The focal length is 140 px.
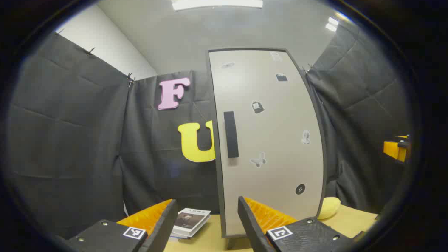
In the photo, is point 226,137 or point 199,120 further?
point 199,120

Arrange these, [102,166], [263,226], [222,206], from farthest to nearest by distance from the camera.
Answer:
[102,166] > [222,206] > [263,226]

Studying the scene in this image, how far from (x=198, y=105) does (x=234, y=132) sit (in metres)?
0.74

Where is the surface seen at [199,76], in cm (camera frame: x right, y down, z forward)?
(-22.2, -52.7, 118.9)

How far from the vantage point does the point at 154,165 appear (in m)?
0.88

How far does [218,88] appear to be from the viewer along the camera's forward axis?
0.46 metres

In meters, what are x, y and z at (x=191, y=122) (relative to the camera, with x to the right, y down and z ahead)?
(-0.246, -0.031, 1.004)

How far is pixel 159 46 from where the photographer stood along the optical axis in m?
1.80

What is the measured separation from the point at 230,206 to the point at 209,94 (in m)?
0.43

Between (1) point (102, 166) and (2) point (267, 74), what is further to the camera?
(1) point (102, 166)

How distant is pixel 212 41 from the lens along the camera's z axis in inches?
74.95

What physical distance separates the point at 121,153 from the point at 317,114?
4.274ft

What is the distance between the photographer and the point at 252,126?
41.6cm

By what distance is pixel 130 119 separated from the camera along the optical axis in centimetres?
96.9

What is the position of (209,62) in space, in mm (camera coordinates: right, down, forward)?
(-53, -305, 509)

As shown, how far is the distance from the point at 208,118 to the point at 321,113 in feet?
3.21

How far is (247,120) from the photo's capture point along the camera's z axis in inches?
16.61

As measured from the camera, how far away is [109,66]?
802 millimetres

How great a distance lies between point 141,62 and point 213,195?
2.52 metres

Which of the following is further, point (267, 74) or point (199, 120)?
point (199, 120)

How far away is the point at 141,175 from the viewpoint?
83.9 centimetres

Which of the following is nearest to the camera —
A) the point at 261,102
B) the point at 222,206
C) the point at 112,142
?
the point at 222,206

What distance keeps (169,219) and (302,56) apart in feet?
9.07
